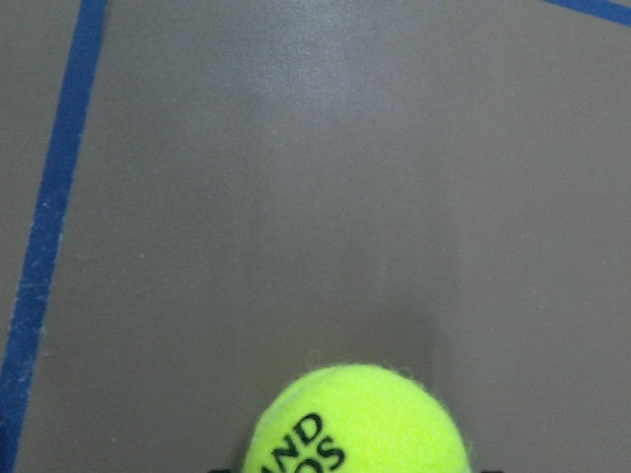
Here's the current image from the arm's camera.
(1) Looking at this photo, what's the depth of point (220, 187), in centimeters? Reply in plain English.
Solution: Seen from the camera, point (220, 187) lies at a depth of 17.3 centimeters.
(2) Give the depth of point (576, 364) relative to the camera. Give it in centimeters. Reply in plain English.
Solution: The estimated depth of point (576, 364) from the camera is 20.2 centimeters.
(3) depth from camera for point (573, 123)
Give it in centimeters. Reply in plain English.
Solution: From where the picture was taken, point (573, 123) is about 21.2 centimeters away.
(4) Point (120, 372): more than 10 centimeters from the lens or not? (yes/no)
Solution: yes
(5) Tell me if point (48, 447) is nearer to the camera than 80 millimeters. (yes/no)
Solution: no
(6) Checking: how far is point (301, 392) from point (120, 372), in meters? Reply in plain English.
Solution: Point (301, 392) and point (120, 372) are 0.070 meters apart.
